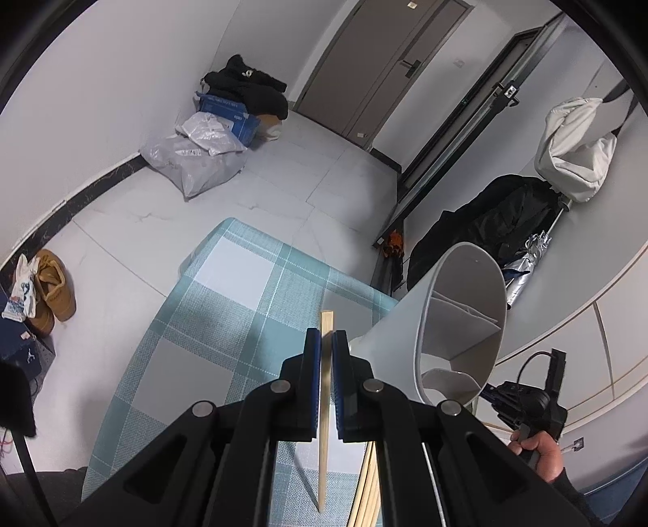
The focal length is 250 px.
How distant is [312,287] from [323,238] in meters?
0.789

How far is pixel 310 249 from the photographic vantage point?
0.998 m

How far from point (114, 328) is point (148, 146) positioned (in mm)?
741

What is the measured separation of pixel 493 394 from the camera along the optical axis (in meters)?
0.284

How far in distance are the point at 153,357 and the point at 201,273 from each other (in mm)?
104

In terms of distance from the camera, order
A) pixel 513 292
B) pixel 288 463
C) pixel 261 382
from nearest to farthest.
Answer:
pixel 288 463
pixel 261 382
pixel 513 292

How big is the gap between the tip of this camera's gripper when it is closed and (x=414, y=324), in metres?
0.065

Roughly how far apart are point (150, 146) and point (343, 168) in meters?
1.289

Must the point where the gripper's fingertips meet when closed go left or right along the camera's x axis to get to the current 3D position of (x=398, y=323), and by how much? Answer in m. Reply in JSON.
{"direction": "right", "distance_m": 0.055}

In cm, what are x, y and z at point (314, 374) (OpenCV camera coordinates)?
(-0.3, 3.4, 8.3)

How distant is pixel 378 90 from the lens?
5.833 ft

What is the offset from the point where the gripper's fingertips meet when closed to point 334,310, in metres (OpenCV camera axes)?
(0.013, 0.007, 0.174)

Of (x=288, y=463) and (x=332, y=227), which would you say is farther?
(x=332, y=227)

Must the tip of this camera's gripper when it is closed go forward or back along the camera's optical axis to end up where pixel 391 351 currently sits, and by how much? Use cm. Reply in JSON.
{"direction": "forward", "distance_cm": 4.1}

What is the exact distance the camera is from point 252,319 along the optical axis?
243mm

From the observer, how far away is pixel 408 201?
3.488 feet

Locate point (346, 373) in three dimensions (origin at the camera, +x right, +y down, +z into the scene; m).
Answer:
(0.008, 0.034, 0.084)

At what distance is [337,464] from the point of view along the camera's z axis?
18.8cm

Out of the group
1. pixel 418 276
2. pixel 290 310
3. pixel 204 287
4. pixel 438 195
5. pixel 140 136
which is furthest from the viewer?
pixel 438 195

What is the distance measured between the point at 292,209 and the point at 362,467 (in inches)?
41.19

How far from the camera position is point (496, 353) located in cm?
18.1

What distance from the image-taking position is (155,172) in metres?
0.820

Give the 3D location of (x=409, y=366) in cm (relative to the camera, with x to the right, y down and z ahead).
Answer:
(5.8, 6.0, 15.3)

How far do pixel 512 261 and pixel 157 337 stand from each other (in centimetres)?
60.0

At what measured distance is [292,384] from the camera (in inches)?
3.02

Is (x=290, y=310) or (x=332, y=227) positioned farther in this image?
(x=332, y=227)
